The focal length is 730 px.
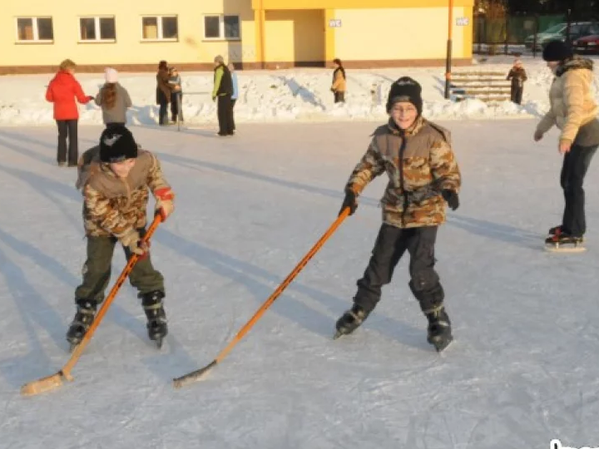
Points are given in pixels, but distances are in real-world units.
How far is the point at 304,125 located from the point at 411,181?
12.5 m

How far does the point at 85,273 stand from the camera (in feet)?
13.2

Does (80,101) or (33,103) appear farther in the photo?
(33,103)

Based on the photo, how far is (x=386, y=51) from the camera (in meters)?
26.2

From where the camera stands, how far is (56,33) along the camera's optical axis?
26967 mm

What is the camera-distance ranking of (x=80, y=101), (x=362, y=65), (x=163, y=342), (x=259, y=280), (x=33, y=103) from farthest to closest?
(x=362, y=65), (x=33, y=103), (x=80, y=101), (x=259, y=280), (x=163, y=342)

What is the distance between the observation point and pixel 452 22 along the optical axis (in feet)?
78.0

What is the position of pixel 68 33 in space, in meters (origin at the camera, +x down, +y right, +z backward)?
(-7.03, -8.51, -27.00)

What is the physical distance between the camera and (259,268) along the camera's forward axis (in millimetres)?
5580

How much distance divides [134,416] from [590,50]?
2955 centimetres

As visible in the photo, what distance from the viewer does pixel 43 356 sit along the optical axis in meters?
3.97

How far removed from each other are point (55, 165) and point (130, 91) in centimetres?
993

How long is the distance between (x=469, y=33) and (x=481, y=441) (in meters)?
24.8

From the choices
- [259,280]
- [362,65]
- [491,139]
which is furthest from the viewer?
[362,65]

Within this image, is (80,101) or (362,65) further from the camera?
(362,65)

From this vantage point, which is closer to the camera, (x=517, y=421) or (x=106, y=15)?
(x=517, y=421)

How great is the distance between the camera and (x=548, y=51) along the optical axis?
219 inches

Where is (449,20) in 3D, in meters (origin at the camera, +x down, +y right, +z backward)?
(-5.91, 4.34, -21.31)

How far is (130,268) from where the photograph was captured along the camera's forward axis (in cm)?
383

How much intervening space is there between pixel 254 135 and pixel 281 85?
6.98 m

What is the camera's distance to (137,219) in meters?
3.92

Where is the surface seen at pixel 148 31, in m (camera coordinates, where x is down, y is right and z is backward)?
(-7.16, -5.59, -27.15)

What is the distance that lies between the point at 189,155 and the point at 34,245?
5.60m
